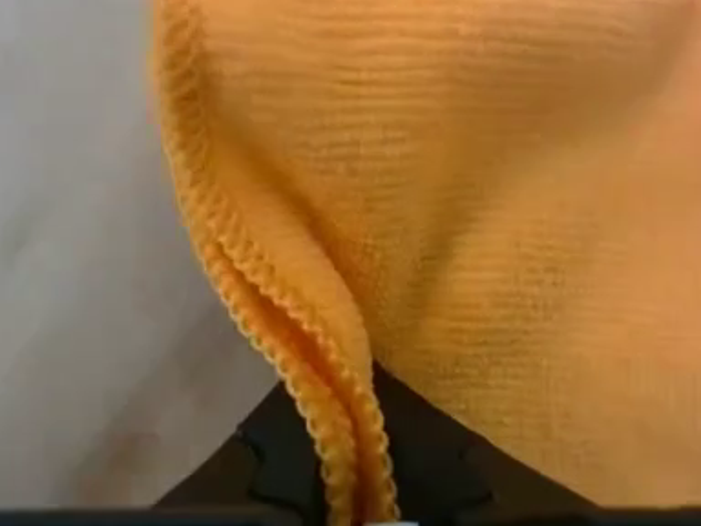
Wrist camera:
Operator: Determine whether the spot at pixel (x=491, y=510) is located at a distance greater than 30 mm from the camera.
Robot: Yes
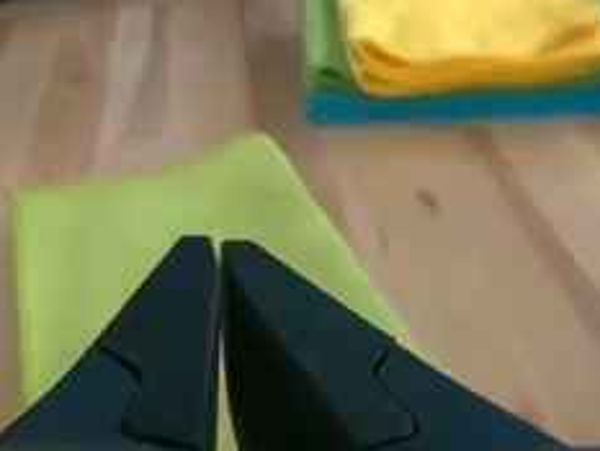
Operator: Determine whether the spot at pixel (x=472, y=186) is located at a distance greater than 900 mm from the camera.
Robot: No
